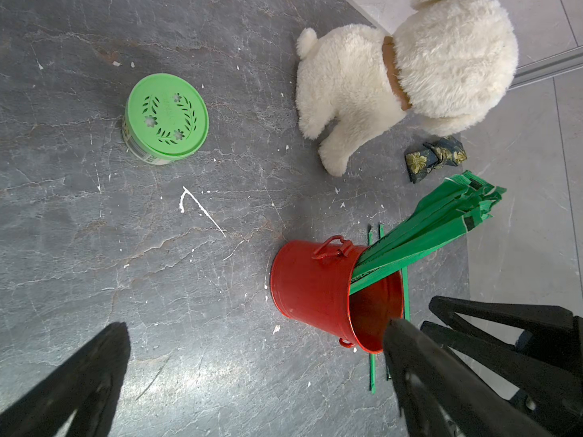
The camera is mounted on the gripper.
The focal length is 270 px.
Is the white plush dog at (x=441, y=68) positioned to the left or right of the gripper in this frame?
right
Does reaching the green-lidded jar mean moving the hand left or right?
left
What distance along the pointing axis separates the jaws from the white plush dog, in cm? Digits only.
22.9
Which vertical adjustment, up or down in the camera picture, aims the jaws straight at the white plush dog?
up
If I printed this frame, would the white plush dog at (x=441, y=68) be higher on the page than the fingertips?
yes
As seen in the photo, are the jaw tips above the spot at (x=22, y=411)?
yes
